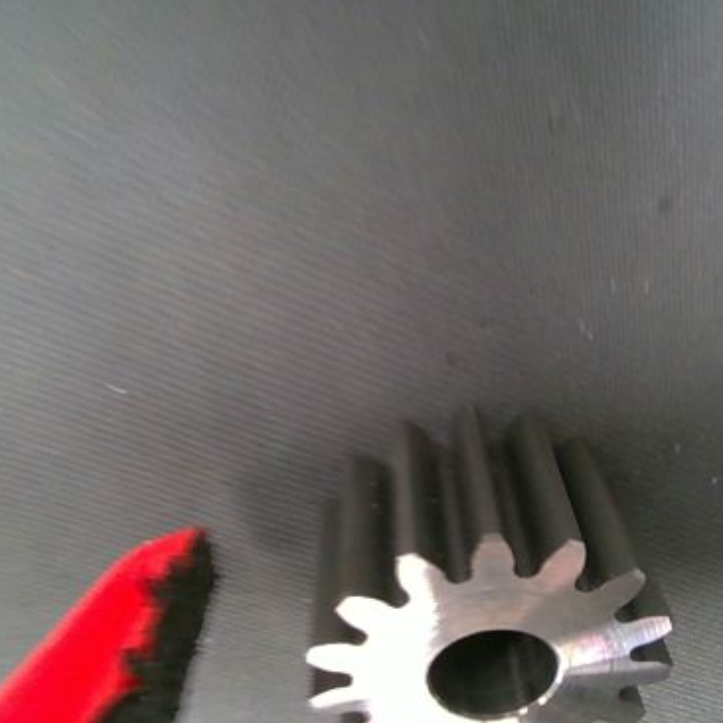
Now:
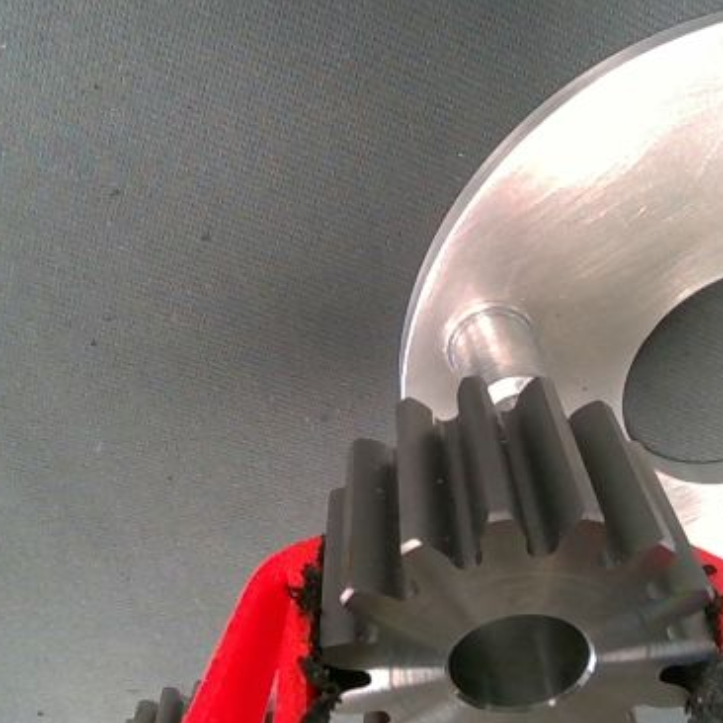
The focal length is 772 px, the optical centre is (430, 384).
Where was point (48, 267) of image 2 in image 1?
[415, 238]
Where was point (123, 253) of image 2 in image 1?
[534, 223]
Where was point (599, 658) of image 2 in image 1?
on the gripper
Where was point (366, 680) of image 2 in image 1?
on the gripper
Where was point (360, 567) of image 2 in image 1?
on the gripper
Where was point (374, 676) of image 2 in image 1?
on the gripper
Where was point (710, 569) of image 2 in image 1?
on the gripper
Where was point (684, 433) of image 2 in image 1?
out of view
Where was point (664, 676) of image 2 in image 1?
on the gripper
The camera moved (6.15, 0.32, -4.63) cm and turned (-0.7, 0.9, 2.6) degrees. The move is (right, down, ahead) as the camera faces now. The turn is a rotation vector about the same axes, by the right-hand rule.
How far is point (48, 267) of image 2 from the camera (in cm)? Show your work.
Match in image 1: (415, 238)
Lens distortion: small
With the camera's turn undone = (415, 238) rotated by (0.7, -0.9, -2.6) degrees = (396, 229)
Parallax in x = 396 − 48 = 348 px
Pixels from centre = 396 − 430 = -34 px
Depth = (focal length × move right − pixels from centre × move ahead) ÷ parallax = (772 × 6.15 − (-34) × (-4.63)) ÷ 348 = (4747.8 − 157.42) ÷ 348 = 4590.38 ÷ 348 = 13.2 cm
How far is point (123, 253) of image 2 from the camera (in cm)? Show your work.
Match in image 1: (534, 223)
Lens distortion: small
With the camera's turn undone = (534, 223) rotated by (0.7, -0.9, -2.6) degrees = (514, 209)
Parallax in x = 514 − 123 = 391 px
Pixels from centre = 514 − 430 = 84 px
Depth = (focal length × move right − pixels from centre × move ahead) ÷ parallax = (772 × 6.15 − 84 × (-4.63)) ÷ 391 = (4747.8 − (-388.92)) ÷ 391 = 5136.72 ÷ 391 = 13.1 cm
